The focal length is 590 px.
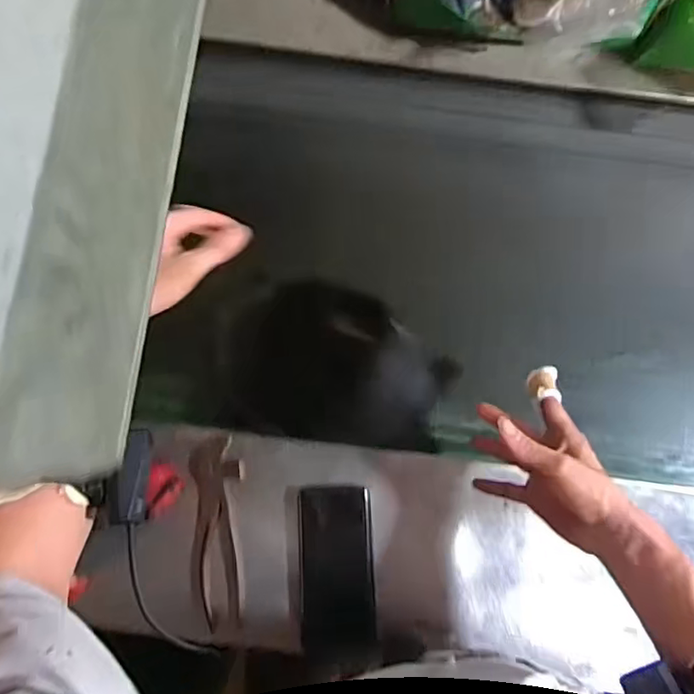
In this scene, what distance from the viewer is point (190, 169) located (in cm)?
69.1

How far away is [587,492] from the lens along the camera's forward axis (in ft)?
1.668

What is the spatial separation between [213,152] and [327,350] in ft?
0.896

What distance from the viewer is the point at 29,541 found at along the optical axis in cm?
40.1

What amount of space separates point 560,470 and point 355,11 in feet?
2.039

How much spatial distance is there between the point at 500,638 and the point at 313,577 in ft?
0.694

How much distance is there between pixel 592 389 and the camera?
71.4cm

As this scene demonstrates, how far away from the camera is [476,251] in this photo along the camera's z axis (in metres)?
0.759

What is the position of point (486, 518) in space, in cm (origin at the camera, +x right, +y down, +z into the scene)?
(15.8, 19.3, 66.8)

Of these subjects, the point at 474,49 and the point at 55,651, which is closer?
the point at 55,651

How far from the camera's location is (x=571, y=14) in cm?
63.4

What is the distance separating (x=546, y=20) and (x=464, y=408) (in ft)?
1.410

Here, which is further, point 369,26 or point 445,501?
point 369,26

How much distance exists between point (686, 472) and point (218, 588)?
1.785ft

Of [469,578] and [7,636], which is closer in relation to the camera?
[7,636]

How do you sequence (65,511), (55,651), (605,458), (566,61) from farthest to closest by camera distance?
(566,61) > (605,458) > (65,511) > (55,651)

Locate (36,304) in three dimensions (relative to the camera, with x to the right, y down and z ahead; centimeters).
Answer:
(-10.0, -1.4, 19.1)

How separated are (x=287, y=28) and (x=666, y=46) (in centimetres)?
48.5

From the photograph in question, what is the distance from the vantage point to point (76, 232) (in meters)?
0.217

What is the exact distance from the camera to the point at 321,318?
0.687 metres

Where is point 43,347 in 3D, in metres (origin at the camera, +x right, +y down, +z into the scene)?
(-0.104, 0.000, 0.203)

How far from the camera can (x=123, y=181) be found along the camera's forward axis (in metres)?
0.260

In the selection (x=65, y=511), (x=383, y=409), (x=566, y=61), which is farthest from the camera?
(x=566, y=61)
